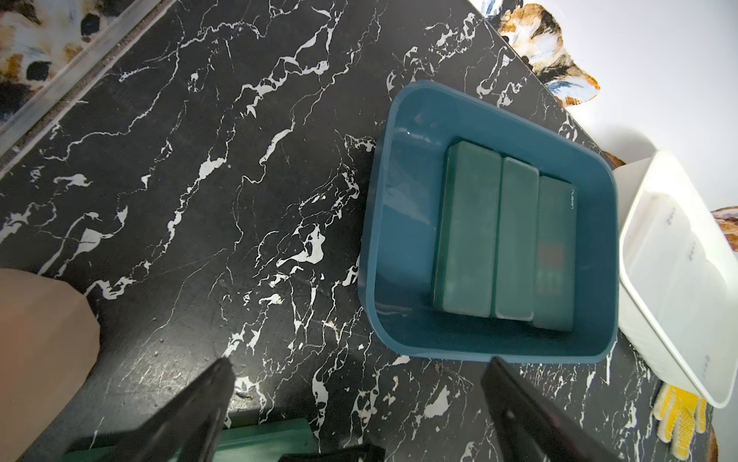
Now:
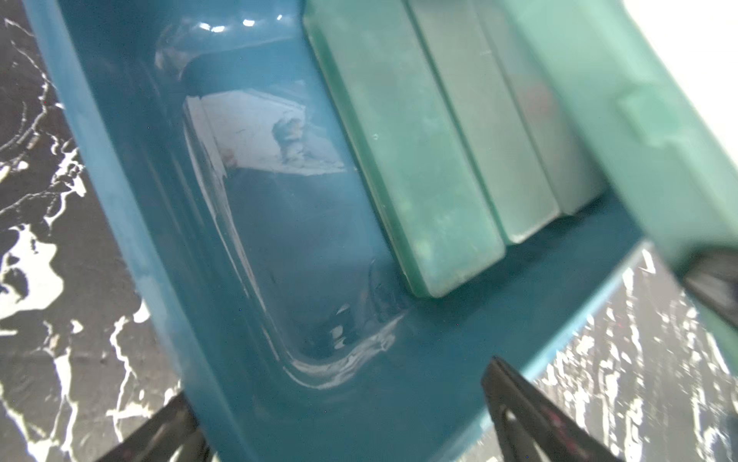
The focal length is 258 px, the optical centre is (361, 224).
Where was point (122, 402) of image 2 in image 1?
[328, 319]
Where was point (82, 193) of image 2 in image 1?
[339, 217]
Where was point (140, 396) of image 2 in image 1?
[334, 319]
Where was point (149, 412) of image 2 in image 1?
[336, 329]
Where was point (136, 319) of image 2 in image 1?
[343, 283]
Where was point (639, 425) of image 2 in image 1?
out of view
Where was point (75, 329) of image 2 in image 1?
[321, 278]
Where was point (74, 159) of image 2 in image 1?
[341, 201]
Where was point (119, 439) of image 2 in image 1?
[322, 334]
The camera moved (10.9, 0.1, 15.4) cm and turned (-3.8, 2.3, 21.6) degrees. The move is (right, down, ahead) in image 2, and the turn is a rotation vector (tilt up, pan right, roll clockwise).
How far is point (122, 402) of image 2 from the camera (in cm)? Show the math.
In image 1: (328, 319)
Lens distortion: small, but non-square pixels can throw off triangulation
Depth ≈ 13.2 cm
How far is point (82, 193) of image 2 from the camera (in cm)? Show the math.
In image 1: (339, 217)
Lens distortion: small
Corrected for the turn = (339, 217) rotated by (3.8, -2.3, -21.6) degrees = (324, 211)
Disparity in x = 324 − 82 = 242 px
Pixels from centre = 324 − 361 = -37 px
Depth = (focal length × move right − pixels from centre × move ahead) ÷ disparity = (258 × 10.9 − (-37) × 15.4) ÷ 242 = (2812.2 − (-569.8)) ÷ 242 = 3382 ÷ 242 = 14.0 cm
